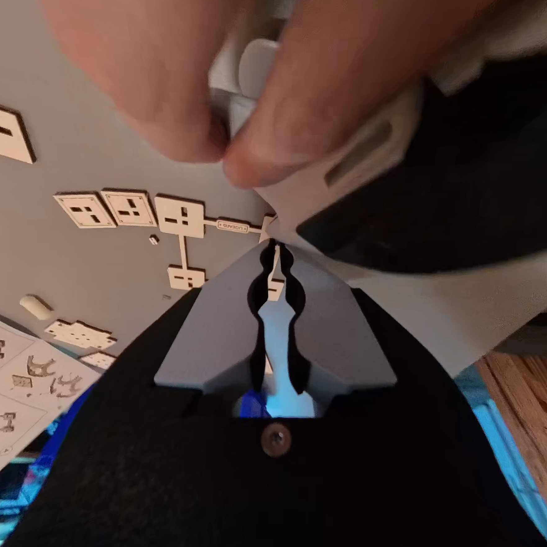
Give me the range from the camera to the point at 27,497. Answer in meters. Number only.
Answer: 3.734
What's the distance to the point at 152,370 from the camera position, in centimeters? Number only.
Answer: 6.8
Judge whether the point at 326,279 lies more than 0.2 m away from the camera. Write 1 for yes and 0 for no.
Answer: 0
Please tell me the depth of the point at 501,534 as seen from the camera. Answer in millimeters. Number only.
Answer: 40
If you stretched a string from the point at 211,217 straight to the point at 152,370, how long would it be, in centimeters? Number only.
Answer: 9.7
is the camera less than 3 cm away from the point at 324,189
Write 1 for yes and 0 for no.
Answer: 0
